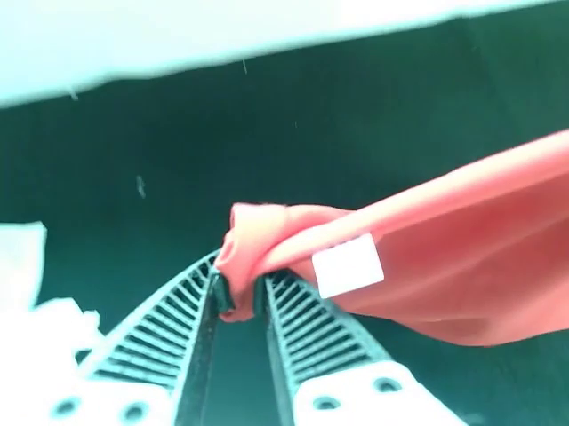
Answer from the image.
camera depth of point (467, 402)	322mm
sensor-to-point (165, 78) distance	433mm
depth at point (557, 348)	328mm
point (508, 396) z-depth	319mm
spatial distance point (467, 402) to point (508, 396)	33mm
Distance (point (557, 348), point (165, 78))	447mm
